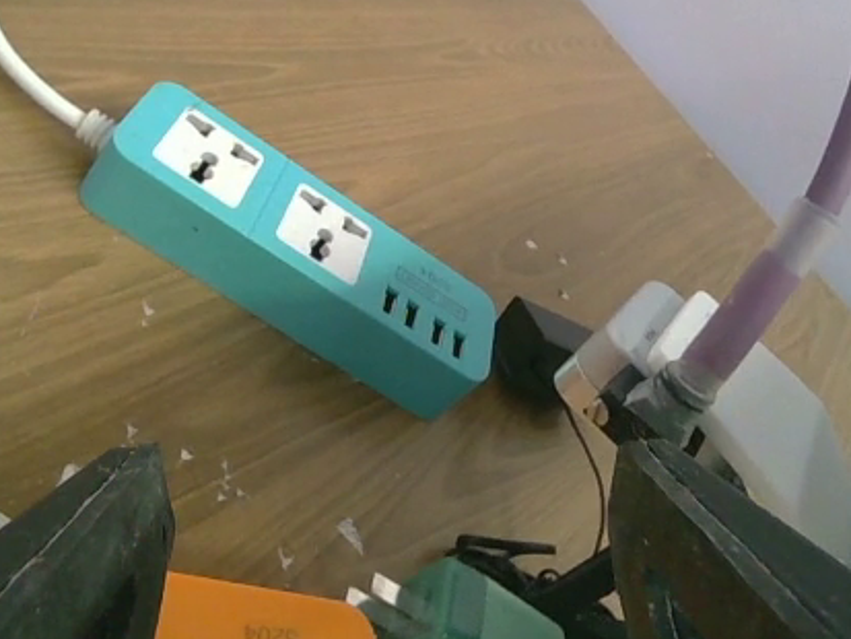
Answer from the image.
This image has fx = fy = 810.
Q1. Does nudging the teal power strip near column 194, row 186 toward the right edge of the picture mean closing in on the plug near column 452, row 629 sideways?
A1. yes

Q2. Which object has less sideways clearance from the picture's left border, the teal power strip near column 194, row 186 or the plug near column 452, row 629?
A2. the teal power strip

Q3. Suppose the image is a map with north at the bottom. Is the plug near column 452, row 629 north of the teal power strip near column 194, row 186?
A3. yes

